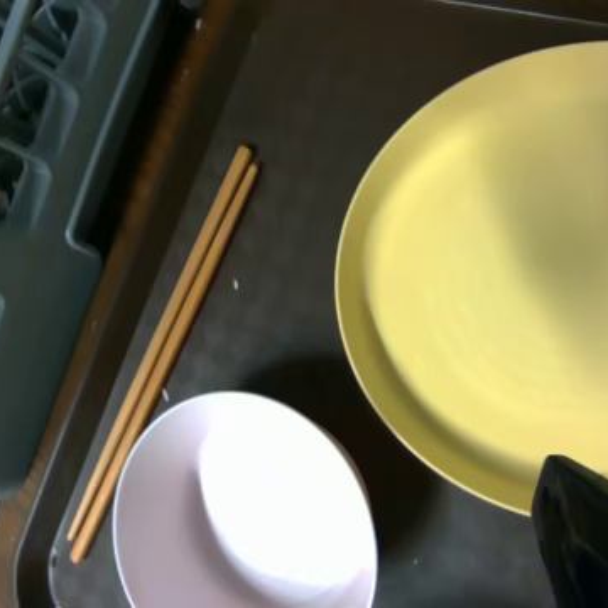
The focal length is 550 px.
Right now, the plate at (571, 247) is 20 centimeters from the gripper tips.
